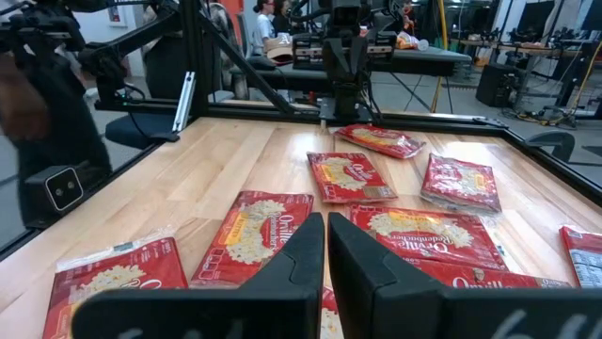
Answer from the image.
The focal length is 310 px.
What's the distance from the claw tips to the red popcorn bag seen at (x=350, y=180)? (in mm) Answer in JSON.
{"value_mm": 350}

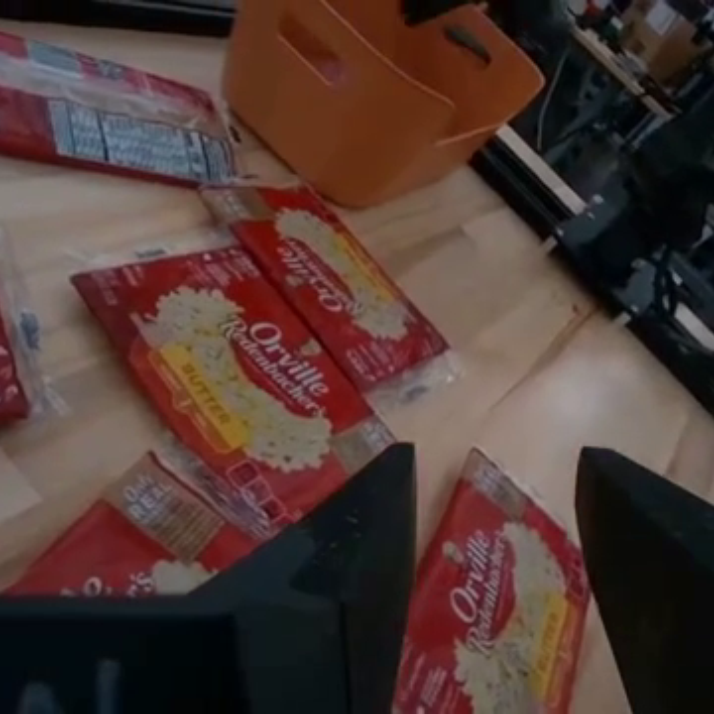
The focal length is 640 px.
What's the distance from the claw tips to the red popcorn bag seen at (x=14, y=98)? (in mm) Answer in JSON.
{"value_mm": 376}

